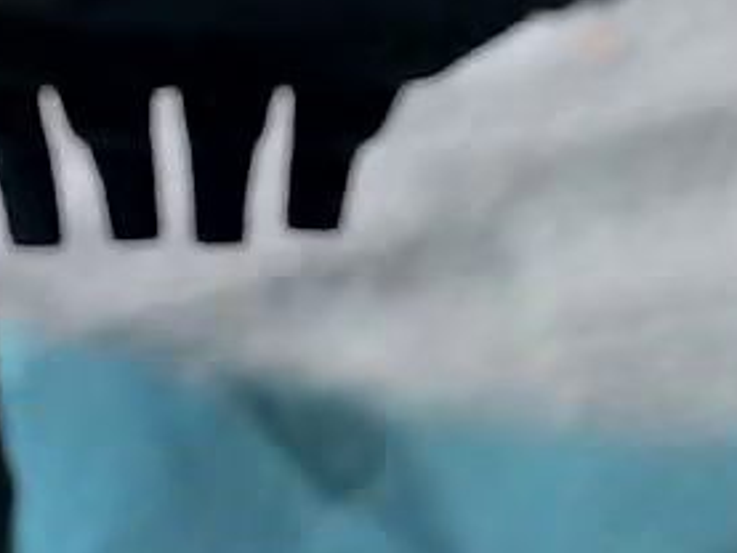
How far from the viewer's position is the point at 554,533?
0.164 m

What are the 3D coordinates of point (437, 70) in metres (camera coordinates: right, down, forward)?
(0.007, -0.022, 0.087)

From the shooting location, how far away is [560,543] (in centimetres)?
16.3

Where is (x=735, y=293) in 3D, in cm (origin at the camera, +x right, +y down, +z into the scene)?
(10.9, 0.5, 27.3)

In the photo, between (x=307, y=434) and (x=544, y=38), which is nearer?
(x=307, y=434)

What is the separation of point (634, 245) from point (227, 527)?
17.9 centimetres

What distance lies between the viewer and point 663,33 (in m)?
0.314

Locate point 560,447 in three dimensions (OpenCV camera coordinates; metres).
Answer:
(0.037, 0.034, 0.173)

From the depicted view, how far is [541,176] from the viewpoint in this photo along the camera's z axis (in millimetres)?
306

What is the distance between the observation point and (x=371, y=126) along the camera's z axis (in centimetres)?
12.3

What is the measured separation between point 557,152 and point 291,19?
25.1 cm

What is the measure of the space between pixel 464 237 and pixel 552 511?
0.493 feet

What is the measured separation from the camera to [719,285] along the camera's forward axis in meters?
0.275

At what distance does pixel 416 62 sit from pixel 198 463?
0.117 meters

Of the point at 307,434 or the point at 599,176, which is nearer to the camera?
the point at 307,434

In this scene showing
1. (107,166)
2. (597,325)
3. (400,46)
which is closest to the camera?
(400,46)

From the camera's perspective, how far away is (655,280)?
28.1 centimetres

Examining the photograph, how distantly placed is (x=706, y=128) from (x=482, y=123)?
0.073m

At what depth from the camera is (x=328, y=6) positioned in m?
0.066

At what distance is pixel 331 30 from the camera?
0.071 m

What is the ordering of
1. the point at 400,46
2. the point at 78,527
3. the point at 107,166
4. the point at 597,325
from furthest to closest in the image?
the point at 597,325, the point at 78,527, the point at 107,166, the point at 400,46

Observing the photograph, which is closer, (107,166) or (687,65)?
(107,166)

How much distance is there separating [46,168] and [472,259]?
19.9 centimetres
